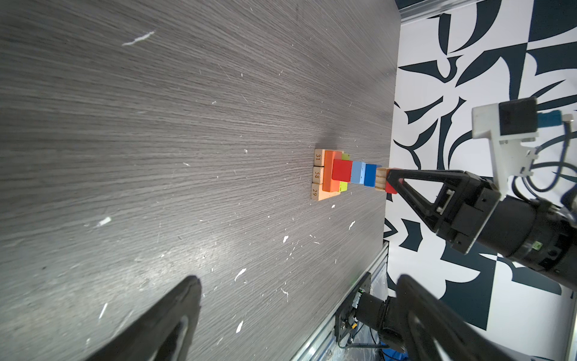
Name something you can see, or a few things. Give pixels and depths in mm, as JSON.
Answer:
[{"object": "tan cube", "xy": [380, 178], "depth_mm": 270}]

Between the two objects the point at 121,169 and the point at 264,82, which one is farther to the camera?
the point at 264,82

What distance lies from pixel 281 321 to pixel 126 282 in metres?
0.215

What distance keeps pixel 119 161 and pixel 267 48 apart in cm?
17.3

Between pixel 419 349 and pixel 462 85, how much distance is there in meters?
0.745

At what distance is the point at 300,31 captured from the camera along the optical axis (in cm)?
26.3

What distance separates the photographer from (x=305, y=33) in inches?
10.68

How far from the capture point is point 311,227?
12.91 inches

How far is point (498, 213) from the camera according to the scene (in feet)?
0.648

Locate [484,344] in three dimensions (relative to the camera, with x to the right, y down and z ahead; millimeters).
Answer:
(54, 46, 58)

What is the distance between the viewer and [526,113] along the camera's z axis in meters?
0.182

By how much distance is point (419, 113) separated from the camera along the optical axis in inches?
25.96

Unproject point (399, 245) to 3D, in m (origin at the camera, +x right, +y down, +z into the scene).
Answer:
(0.375, 0.246, 0.723)

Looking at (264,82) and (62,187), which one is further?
(264,82)

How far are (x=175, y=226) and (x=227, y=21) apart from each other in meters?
0.174

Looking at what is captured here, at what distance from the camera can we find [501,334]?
22.65 inches

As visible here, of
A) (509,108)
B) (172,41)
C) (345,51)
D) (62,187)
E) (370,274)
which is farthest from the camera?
(370,274)

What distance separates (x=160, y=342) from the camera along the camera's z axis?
0.070 meters
